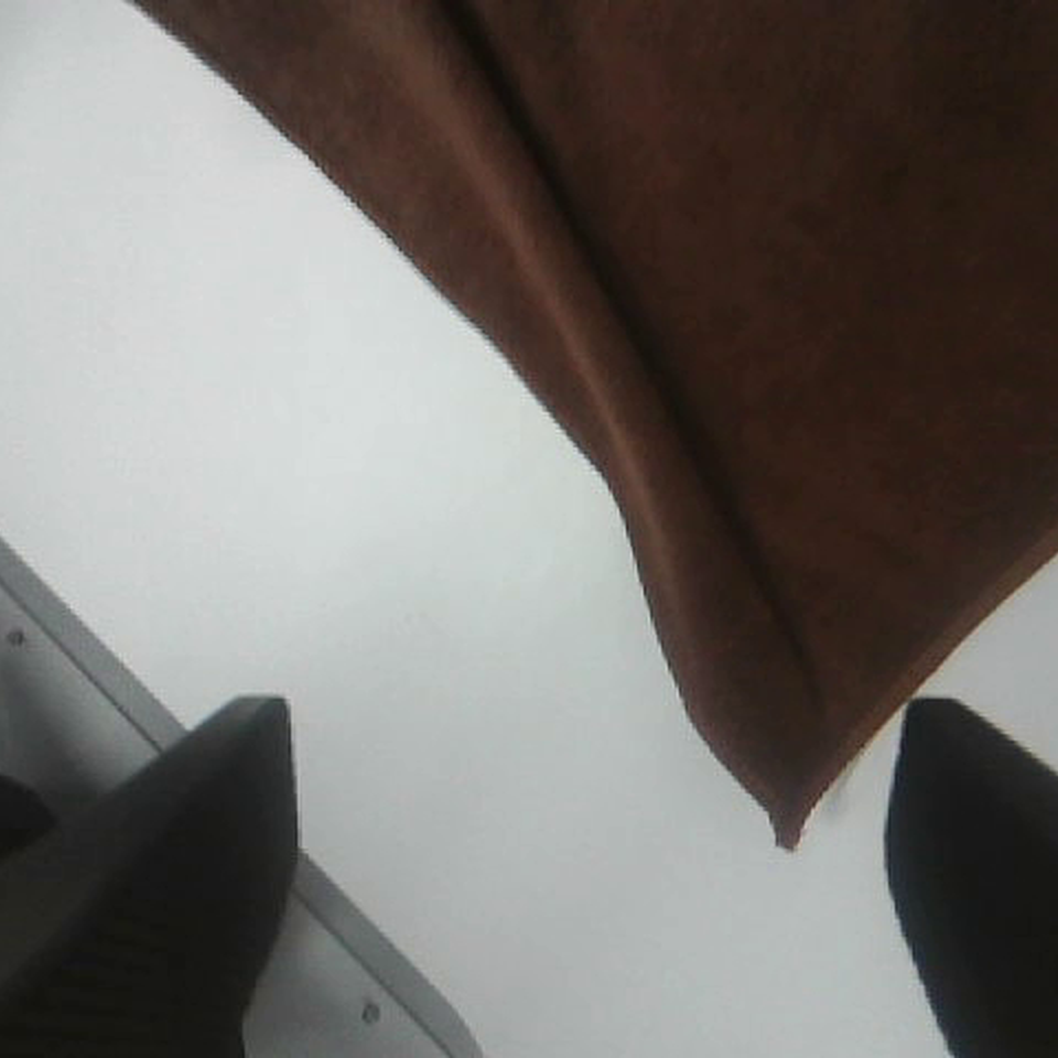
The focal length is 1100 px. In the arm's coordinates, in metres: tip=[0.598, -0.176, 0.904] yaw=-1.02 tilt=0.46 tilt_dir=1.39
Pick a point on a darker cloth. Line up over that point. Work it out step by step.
Darker cloth: pixel (970, 340)
Where the gripper would land: (770, 606)
Gap right in the picture ≈ 0.038 m
Gap up in the picture ≈ 0.056 m
Picture right, in the arm's axes = (cos(yaw), sin(yaw)) = (cos(-1.02), sin(-1.02)) = (0.523, -0.852)
Picture up, in the arm's axes = (-sin(yaw), cos(yaw)) = (0.852, 0.523)
Move = gap right × picture right + gap up × picture up = 0.038 × (0.523, -0.852) + 0.056 × (0.852, 0.523) = (0.068, -0.003) m
New position = tip + move = (0.598, -0.176) + (0.068, -0.003) = (0.666, -0.179) m
Distance to move = √(0.068² + (-0.003)²) = 0.068 m
Lined up already (within 0.02 m)? 0.068 ≥ 0.02, so no
